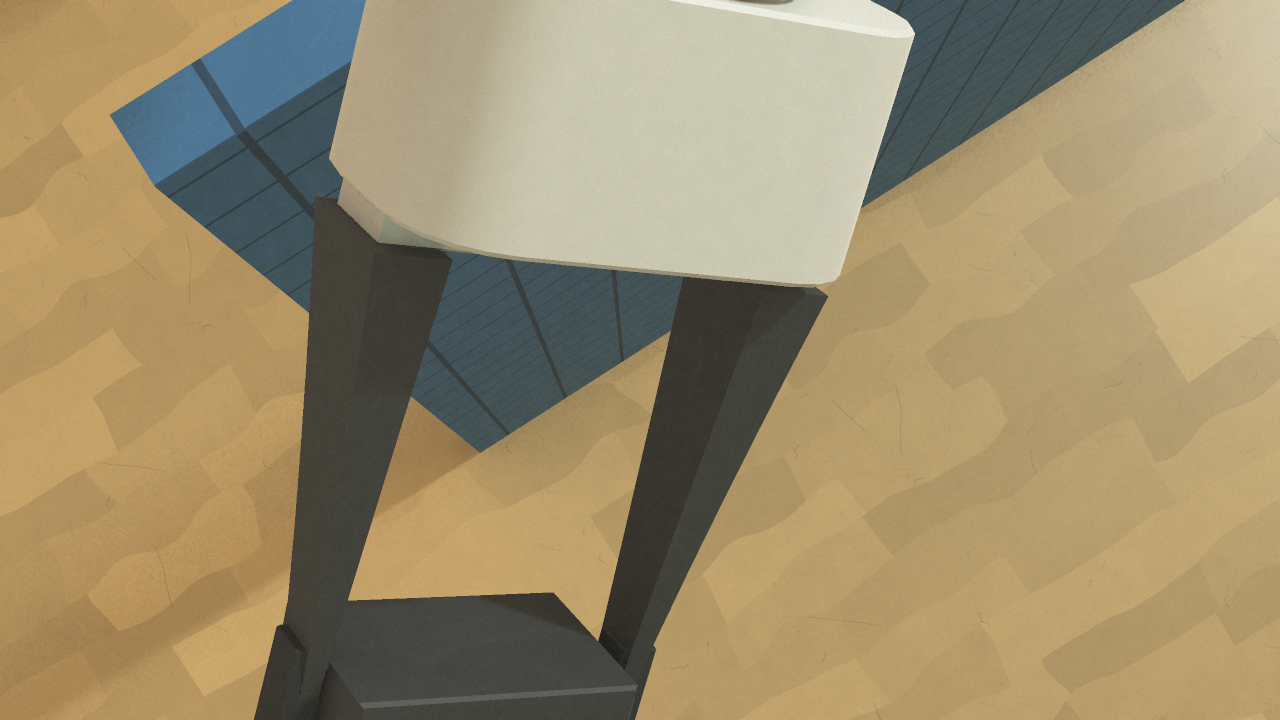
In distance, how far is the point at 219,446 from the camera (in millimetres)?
1604

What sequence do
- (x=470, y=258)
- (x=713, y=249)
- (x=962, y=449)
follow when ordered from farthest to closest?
1. (x=962, y=449)
2. (x=470, y=258)
3. (x=713, y=249)

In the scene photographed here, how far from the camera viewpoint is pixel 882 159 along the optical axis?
141.1 cm

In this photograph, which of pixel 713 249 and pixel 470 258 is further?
pixel 470 258

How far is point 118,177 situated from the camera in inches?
63.86

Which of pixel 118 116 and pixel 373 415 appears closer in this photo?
pixel 373 415

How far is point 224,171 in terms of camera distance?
1.840ft

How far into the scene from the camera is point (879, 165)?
56.39 inches

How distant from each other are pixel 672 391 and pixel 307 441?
0.079m

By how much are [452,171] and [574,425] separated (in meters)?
1.204

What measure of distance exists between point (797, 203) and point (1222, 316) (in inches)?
48.60

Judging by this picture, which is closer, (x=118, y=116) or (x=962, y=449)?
(x=118, y=116)

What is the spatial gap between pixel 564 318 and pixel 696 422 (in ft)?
2.397

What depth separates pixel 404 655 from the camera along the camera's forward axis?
46.7 centimetres

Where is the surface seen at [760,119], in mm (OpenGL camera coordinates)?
(22, 43, -422)

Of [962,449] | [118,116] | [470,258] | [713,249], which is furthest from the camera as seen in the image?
[962,449]

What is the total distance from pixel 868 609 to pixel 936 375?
16.7 centimetres

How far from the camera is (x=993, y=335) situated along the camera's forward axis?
5.283 ft

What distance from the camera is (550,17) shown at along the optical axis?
0.394 meters

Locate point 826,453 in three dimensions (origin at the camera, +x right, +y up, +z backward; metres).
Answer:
(0.127, -0.064, -1.603)

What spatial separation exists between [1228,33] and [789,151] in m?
1.275

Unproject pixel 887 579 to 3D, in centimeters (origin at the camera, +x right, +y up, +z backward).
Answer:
(16.8, -14.9, -159.4)

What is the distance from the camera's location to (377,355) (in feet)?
1.393
